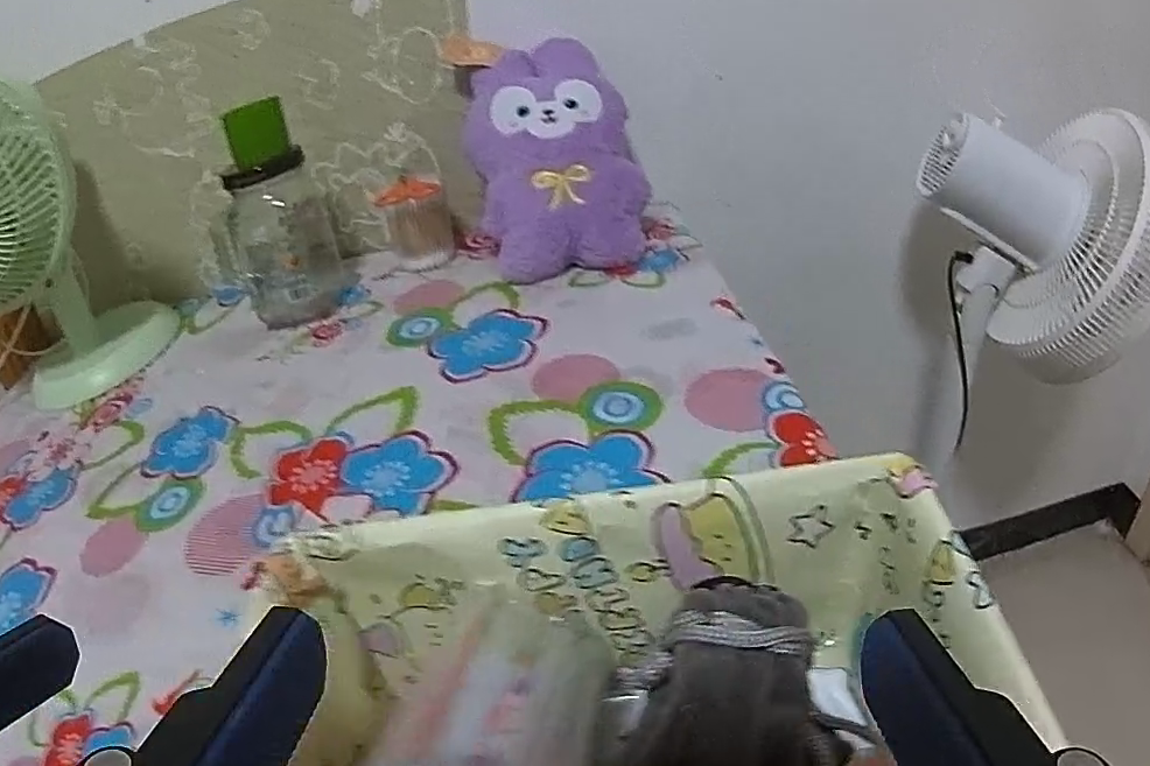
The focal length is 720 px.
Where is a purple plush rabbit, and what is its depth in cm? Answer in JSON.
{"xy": [568, 187], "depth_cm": 53.9}
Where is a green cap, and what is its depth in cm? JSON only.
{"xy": [257, 128], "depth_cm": 48.3}
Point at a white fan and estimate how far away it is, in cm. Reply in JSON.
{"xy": [1086, 218], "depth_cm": 52.5}
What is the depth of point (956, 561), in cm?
16.6
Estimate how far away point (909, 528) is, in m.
0.189
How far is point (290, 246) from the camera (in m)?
0.529
